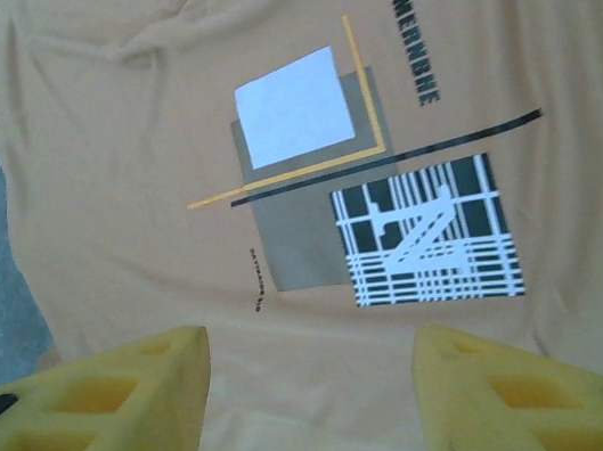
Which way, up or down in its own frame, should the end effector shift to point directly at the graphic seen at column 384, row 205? It's down in the gripper's frame.
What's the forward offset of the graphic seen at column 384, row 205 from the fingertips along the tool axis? 10.2cm in the pointing direction.
